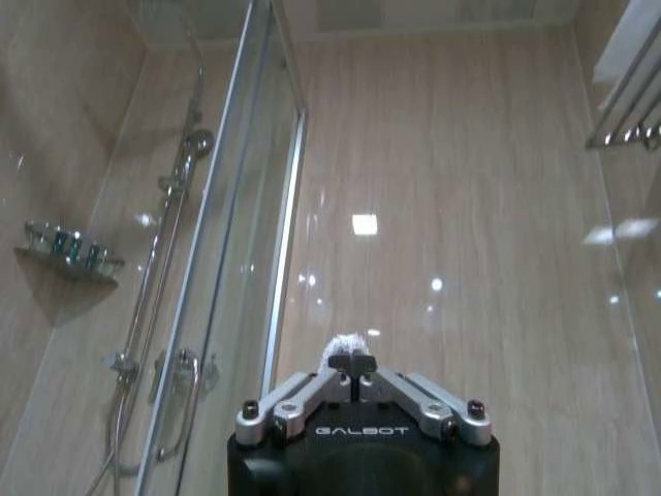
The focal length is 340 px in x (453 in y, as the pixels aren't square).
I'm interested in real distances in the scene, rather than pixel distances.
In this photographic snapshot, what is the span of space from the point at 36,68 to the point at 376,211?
1.272m

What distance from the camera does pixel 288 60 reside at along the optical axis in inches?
48.04

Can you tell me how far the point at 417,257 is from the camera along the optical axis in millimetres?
1165

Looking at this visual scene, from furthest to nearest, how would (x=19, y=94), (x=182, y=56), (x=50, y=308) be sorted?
(x=182, y=56)
(x=50, y=308)
(x=19, y=94)

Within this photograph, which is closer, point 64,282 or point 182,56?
point 64,282

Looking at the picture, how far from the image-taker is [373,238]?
121.0 centimetres

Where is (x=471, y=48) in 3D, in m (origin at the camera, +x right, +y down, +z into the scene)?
(0.598, -0.667, 1.433)

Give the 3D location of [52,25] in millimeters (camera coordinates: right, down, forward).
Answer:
(-1040, -639, 1243)

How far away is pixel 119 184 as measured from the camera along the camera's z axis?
1452 millimetres

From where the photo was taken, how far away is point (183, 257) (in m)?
1.287

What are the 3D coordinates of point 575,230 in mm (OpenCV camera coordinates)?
(817, -60, 1116)

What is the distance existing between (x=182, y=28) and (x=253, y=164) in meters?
1.016

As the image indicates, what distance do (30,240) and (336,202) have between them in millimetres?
1084

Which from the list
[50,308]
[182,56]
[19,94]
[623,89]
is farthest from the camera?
[182,56]

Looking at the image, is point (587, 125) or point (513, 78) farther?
point (513, 78)

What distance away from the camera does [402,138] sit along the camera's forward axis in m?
1.327

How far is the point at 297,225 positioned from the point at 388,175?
0.376 meters

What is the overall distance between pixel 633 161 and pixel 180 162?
161.6 cm

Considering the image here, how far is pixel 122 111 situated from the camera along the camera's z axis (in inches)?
61.71

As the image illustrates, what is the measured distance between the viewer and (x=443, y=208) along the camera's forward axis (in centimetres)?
120.9

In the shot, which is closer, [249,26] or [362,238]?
[249,26]

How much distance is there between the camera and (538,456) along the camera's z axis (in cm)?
93.7

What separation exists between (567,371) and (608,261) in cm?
31.8
